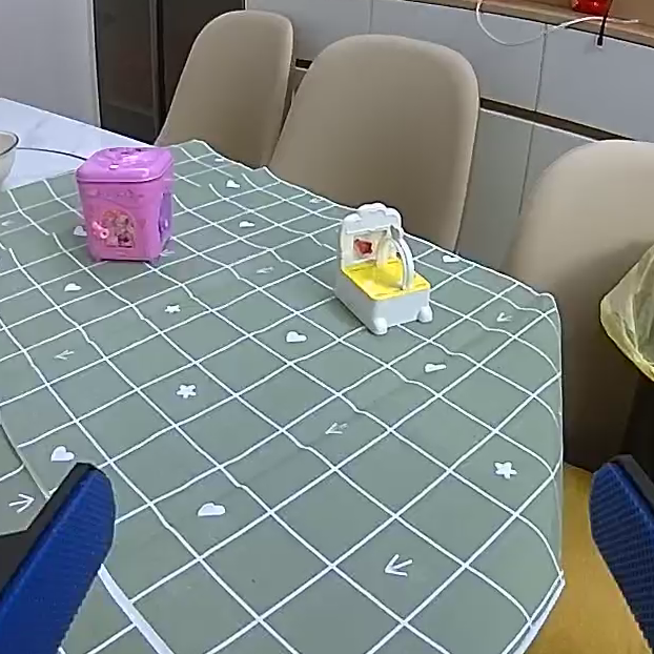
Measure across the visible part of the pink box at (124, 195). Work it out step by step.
Real size ~ 10.2 cm
Endpoints: (124, 147), (124, 259)
Apparent size = 259 - 147 = 112 px
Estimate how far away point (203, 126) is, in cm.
155.2
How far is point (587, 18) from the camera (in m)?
1.056
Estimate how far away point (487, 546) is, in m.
0.330
